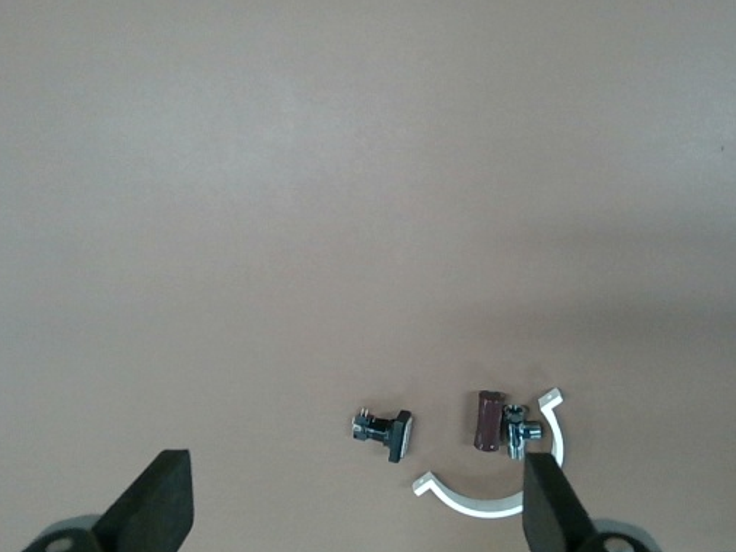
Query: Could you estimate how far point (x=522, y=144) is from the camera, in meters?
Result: Approximately 0.583 meters.
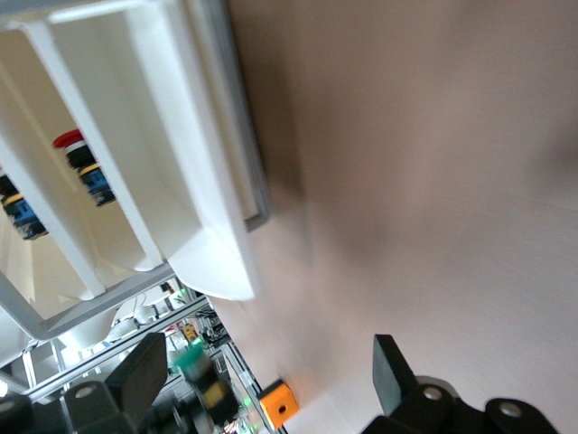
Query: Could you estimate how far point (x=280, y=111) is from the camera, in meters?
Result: Approximately 0.328 meters.
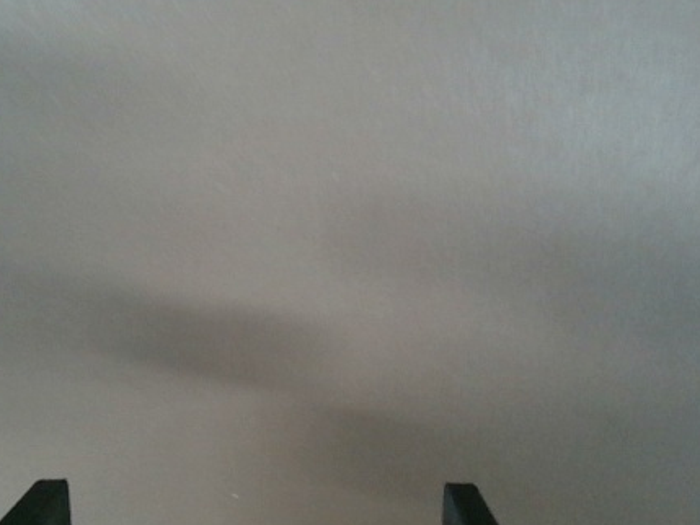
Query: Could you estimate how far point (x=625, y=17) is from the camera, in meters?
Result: Approximately 0.218 meters.
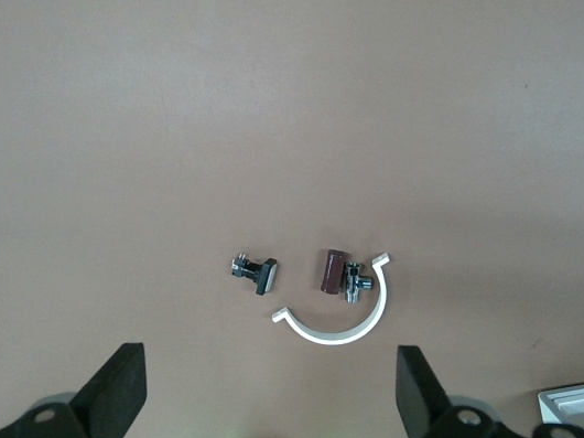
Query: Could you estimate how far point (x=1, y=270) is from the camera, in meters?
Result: Approximately 0.703 meters.
